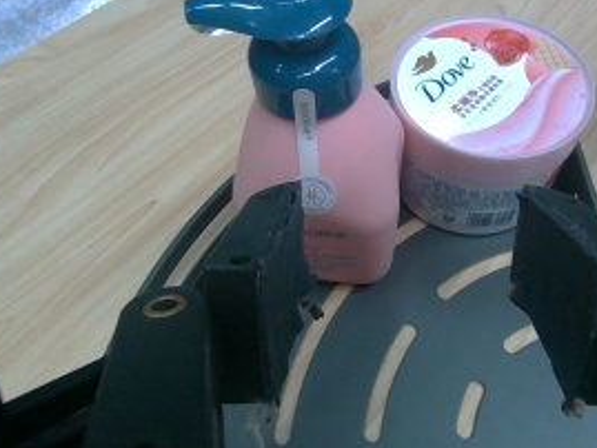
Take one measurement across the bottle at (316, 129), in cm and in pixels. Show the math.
Physical size ~ 6.1 cm
Edge pixels: (241, 149), (391, 110)
Apparent size = sqrt((391 - 241)**2 + (149 - 110)**2) = 155 px
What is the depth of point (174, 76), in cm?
34.1
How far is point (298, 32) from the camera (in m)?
0.14
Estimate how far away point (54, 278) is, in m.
0.26
